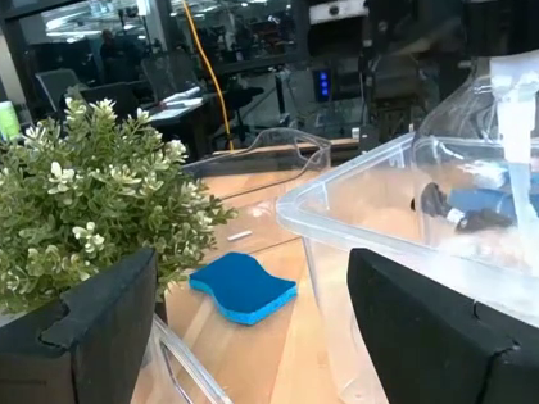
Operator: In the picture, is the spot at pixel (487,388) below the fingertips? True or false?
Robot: True.
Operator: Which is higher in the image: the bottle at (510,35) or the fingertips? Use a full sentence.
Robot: In the image, the bottle at (510,35) appears higher than the fingertips.
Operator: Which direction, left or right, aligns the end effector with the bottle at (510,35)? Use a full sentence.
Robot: To grasp the bottle at (510,35), the jaws have to slide right.
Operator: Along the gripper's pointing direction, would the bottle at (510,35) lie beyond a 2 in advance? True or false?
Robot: true
